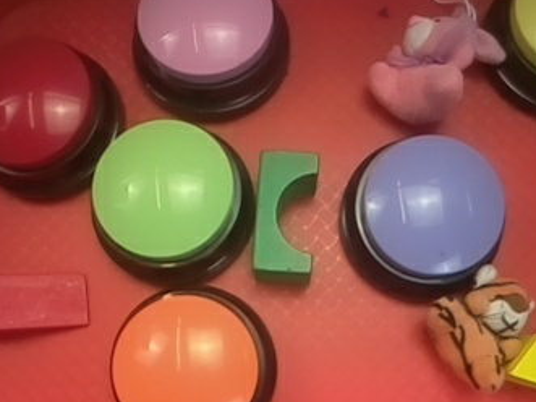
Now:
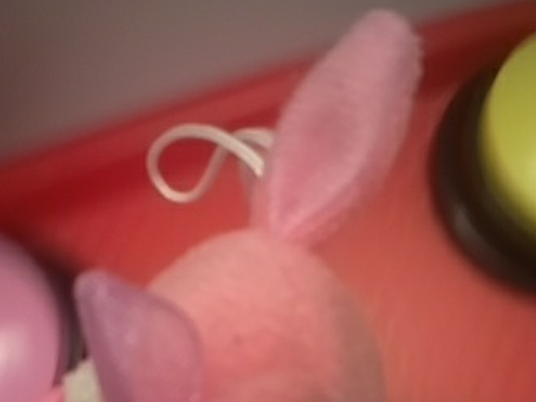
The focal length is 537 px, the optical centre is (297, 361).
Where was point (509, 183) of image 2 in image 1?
[522, 25]
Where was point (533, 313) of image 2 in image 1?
[519, 117]
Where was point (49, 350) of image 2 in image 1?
[268, 33]
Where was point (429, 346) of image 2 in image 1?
[457, 112]
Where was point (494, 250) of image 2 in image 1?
[507, 66]
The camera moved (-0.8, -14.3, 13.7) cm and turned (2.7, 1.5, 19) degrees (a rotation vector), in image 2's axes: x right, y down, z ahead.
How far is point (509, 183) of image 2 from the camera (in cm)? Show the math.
Same point in image 1: (522, 25)
Lens distortion: too large to triangulate
Estimated depth ≈ 14.1 cm
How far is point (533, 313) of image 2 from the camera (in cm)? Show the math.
Same point in image 1: (519, 117)
Lens distortion: too large to triangulate
Estimated depth ≈ 17.2 cm
